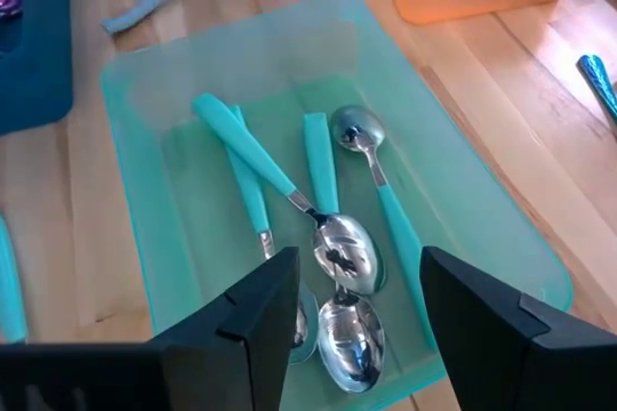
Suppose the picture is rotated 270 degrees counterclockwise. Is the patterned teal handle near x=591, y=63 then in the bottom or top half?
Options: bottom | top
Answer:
bottom
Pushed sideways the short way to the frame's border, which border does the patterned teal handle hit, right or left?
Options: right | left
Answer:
right
